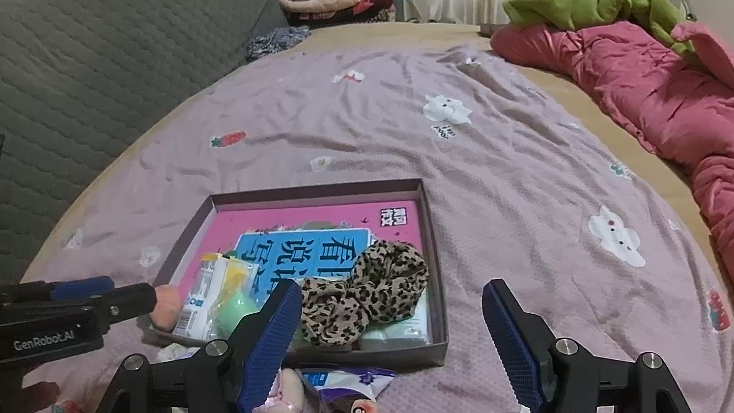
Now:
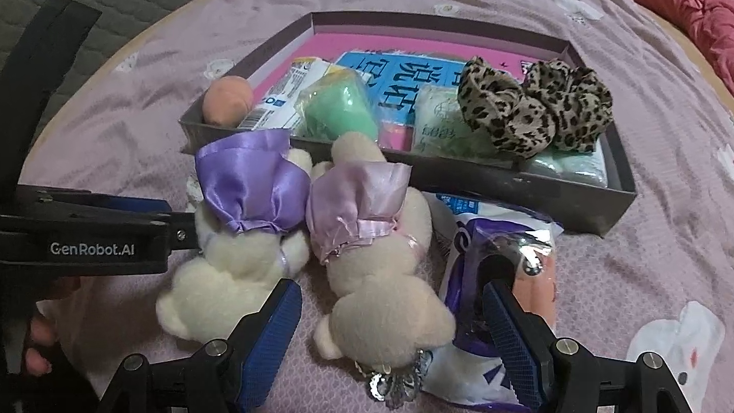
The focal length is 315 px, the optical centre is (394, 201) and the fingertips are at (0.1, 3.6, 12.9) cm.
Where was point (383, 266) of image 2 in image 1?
out of view
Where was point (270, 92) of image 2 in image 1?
[191, 291]
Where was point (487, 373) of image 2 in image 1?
out of view
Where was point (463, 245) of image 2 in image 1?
[321, 403]
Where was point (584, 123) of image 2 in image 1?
[391, 306]
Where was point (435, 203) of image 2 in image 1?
[303, 378]
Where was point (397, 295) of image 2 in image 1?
out of view
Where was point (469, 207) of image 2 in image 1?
[319, 380]
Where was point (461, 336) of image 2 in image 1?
out of view
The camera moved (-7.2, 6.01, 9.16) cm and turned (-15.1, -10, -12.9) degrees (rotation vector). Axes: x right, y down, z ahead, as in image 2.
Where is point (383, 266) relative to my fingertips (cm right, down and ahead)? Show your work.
Same point in image 1: out of view, so can't triangulate
Estimated depth: about 12.7 cm
Right of the camera = (x - centre x) * depth / focal length = (383 - 394) * 12.7 / 315 = -0.4 cm
Down from the camera = (y - centre y) * depth / focal length = (266 - 201) * 12.7 / 315 = 2.6 cm
From the fingertips = (right, down, depth) - fingertips = (-0.4, 2.6, 12.7) - (0.1, 3.6, 12.9) = (-0.5, -1.0, -0.2) cm
Between the fingers? yes
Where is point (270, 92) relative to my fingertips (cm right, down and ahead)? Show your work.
Same point in image 1: (191, 291)
Lens distortion: too large to triangulate
Estimated depth: about 22.4 cm
Right of the camera: about -9.8 cm
Down from the camera: about -8.6 cm
From the fingertips = (right, down, depth) - fingertips = (-9.8, -8.6, 22.4) - (0.1, 3.6, 12.9) = (-9.9, -12.2, 9.5) cm
Between the fingers? no
